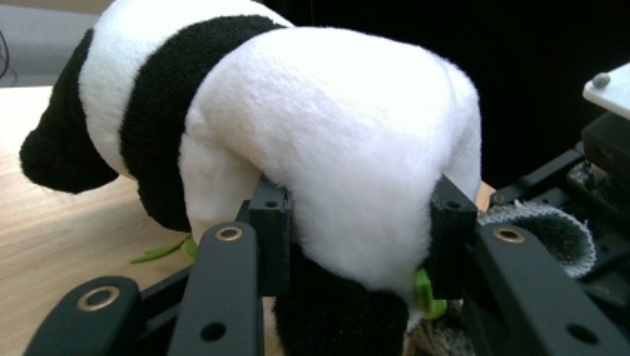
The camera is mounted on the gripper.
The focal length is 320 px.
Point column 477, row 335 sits 6.9 cm from the camera.
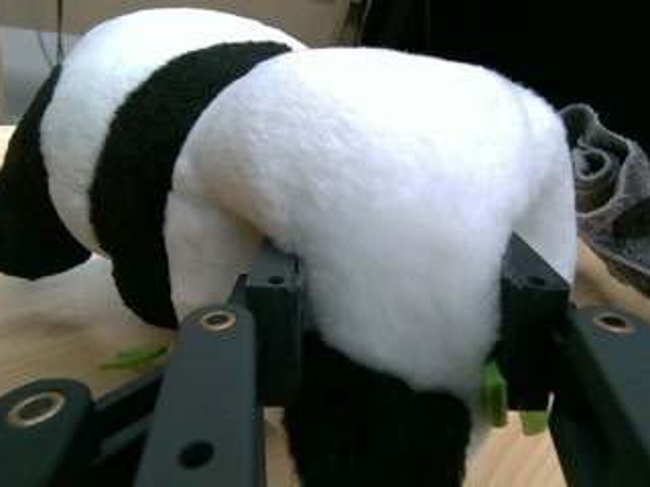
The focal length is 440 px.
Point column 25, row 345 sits 19.6 cm from the camera.
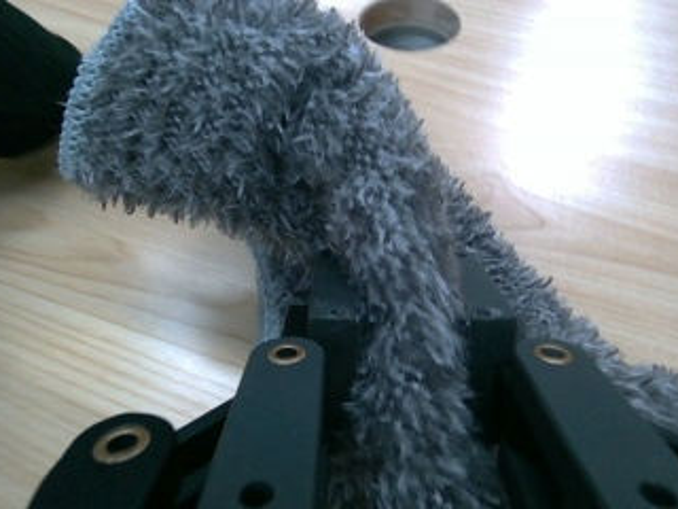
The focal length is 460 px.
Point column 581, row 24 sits 21.6 cm from the camera.
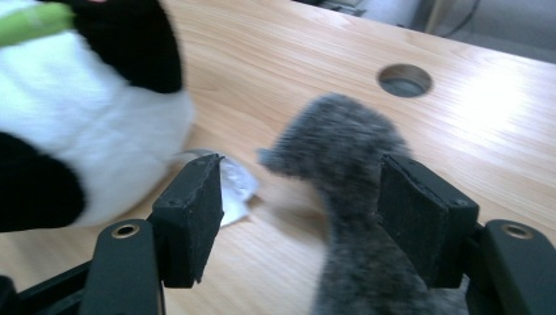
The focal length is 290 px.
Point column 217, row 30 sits 35.1 cm from the camera.
